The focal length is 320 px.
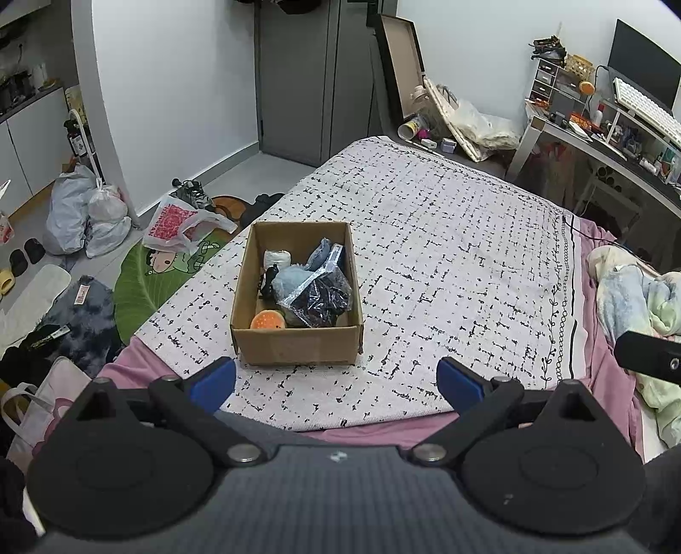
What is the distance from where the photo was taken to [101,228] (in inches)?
43.42

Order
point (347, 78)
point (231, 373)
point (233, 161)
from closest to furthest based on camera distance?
point (231, 373) → point (347, 78) → point (233, 161)

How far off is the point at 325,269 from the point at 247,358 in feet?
0.555

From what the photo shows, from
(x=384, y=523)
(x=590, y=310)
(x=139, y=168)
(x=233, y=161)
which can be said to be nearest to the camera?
(x=384, y=523)

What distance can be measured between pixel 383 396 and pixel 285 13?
169.8cm

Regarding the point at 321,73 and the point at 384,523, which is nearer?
the point at 384,523

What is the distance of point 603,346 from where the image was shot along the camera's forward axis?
41.6 centimetres

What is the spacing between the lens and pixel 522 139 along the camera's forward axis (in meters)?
0.768

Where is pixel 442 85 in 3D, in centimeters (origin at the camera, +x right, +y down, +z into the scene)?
(38.3, -73.0, 95.4)

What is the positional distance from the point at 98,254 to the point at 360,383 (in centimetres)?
135.3

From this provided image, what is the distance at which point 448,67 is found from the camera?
103.5 centimetres

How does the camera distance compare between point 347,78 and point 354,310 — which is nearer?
point 354,310

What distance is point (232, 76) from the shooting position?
52.29 inches

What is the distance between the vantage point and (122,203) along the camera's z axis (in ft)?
3.766

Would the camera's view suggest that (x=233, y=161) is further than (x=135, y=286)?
Yes

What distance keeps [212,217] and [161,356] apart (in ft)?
3.081

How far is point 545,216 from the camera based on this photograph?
68.5cm

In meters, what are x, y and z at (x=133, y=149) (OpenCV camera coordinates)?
(-0.874, -0.575, 1.058)

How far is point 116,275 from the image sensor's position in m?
1.083

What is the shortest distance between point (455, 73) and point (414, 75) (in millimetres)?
188

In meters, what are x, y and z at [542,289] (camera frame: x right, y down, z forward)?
(0.382, 0.009, 0.503)

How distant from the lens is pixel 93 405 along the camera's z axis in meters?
0.068

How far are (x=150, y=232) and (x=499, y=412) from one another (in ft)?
4.463
